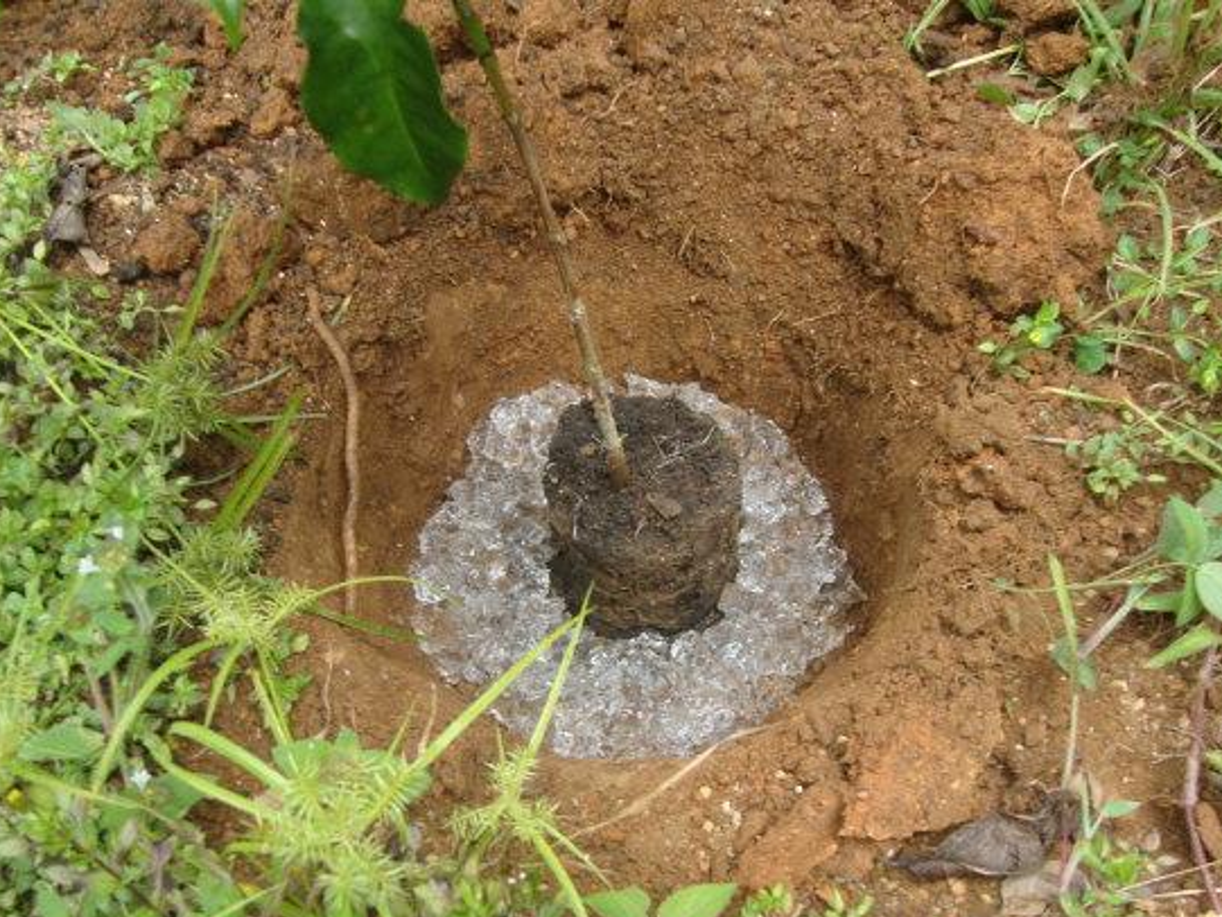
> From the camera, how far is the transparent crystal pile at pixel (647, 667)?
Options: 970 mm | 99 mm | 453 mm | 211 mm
970 mm
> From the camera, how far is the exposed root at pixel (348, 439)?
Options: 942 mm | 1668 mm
942 mm
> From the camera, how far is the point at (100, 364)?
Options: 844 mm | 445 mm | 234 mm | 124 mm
844 mm
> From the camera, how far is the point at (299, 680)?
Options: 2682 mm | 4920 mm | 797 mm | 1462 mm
797 mm
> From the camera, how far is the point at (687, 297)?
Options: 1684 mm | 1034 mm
1034 mm
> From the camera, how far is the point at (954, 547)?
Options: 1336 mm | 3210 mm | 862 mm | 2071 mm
862 mm
